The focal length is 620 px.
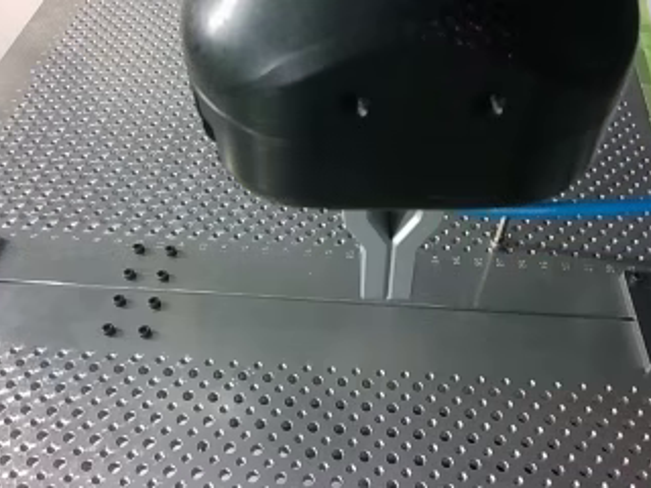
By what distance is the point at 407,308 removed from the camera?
53.8cm

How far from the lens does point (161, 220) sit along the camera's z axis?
1.995ft

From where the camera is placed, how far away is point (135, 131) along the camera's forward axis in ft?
2.290

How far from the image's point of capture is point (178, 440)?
1.509 feet

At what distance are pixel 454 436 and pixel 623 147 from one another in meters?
0.404

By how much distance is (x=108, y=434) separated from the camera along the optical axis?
462 mm

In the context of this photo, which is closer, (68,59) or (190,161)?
(190,161)

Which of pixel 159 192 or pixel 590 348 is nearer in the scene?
pixel 590 348

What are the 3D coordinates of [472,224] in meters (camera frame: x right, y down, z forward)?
(0.145, -0.019, 0.603)

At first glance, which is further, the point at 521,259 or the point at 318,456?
the point at 521,259

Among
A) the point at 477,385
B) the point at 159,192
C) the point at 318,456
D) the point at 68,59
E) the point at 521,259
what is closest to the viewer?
the point at 318,456

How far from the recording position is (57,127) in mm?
701

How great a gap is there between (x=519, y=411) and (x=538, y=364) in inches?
1.87

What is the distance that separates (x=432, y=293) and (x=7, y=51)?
0.628m

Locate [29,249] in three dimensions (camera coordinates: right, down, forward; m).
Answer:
(-0.275, 0.005, 0.584)

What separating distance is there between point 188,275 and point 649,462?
403 millimetres

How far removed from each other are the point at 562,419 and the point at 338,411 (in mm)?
172

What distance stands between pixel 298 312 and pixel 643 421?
28.7 centimetres

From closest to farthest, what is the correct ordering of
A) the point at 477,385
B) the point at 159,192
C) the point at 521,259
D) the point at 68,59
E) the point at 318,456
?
the point at 318,456
the point at 477,385
the point at 521,259
the point at 159,192
the point at 68,59

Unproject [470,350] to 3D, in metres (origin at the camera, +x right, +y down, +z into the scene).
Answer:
(0.121, 0.089, 0.509)

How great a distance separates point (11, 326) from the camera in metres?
0.526

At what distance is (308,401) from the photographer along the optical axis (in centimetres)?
47.9

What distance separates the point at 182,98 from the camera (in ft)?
2.420
